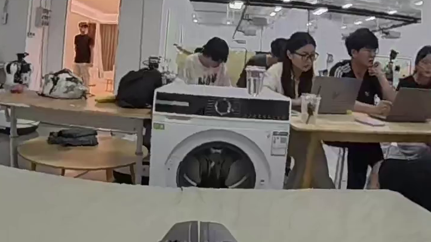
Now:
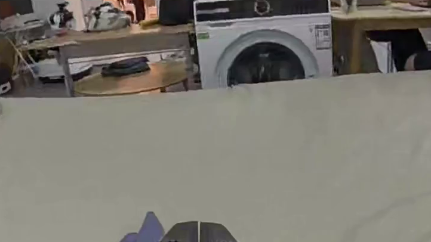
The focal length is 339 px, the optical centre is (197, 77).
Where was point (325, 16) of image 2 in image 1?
[285, 123]
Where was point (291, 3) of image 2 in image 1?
[252, 107]
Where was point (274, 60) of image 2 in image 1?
[226, 157]
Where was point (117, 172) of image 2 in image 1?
out of view
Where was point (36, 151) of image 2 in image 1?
out of view
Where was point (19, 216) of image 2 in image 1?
out of view
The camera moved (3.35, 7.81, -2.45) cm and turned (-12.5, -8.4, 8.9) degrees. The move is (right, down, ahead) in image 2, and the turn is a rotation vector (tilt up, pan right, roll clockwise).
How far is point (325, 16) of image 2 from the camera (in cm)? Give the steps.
In image 1: (285, 123)
Lens distortion: too large to triangulate
Depth by eye ≈ 134.9 cm
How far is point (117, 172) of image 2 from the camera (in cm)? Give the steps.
In image 1: out of view, so can't triangulate
Depth by eye ≈ 60.8 cm
